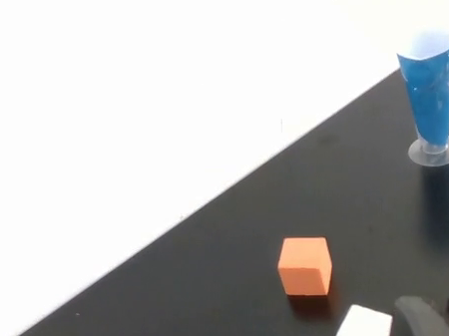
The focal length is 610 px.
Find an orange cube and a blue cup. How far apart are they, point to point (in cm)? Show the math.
Orange cube: at (305, 265), depth ≈ 51.0 cm
Blue cup: at (427, 58), depth ≈ 52.4 cm
Gap in the image plane ≈ 20.6 cm
Depth gap = 52.4 - 51.0 = 1.4 cm
Straight-line distance = √(gap in the image plane² + depth gap²) = √(20.6² + 1.4²) = 20.6 cm
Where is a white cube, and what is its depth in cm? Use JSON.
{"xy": [362, 335], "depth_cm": 45.3}
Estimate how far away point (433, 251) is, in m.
0.534
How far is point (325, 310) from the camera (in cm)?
51.8
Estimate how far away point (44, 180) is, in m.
0.575
